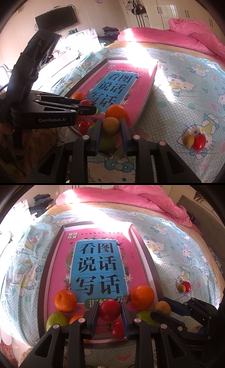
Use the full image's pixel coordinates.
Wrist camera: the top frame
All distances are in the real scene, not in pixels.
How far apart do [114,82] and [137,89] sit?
0.078 metres

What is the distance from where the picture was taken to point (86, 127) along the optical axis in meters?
0.155

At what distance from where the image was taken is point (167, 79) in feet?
0.706

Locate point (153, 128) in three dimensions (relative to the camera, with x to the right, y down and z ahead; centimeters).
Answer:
(7.9, 5.6, 14.2)

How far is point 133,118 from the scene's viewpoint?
0.535 ft

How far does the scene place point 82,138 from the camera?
0.248ft

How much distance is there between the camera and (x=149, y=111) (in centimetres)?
16.8

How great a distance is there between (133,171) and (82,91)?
261 mm

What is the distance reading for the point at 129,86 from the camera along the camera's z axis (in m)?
0.230

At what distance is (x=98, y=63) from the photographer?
1.397ft

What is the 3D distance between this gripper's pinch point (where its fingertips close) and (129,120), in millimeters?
47

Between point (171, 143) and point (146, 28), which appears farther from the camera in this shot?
point (146, 28)

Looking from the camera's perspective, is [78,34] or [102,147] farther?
[78,34]

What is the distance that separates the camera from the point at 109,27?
1696 millimetres

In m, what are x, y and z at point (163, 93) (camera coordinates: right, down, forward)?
(0.128, -0.013, 0.186)

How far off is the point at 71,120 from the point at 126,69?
260 mm

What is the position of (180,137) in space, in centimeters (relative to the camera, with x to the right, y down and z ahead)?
(12.6, 7.1, 10.9)

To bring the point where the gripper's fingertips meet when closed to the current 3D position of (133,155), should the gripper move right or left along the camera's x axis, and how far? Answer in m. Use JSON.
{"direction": "right", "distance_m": 0.019}

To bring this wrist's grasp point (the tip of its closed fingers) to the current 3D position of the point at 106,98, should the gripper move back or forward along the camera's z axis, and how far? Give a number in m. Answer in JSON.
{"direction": "forward", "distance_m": 0.092}

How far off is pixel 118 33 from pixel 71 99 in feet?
7.661

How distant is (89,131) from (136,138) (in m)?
0.051

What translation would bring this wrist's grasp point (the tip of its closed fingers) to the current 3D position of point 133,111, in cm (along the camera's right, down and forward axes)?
(4.4, -1.0, 4.4)

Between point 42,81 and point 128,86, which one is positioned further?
point 42,81

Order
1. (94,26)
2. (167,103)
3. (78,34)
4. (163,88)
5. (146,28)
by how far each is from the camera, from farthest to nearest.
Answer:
(94,26) → (78,34) → (146,28) → (163,88) → (167,103)

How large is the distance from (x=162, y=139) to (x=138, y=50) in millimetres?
463

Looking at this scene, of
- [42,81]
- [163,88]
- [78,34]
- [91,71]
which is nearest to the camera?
[163,88]

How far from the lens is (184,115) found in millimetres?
131
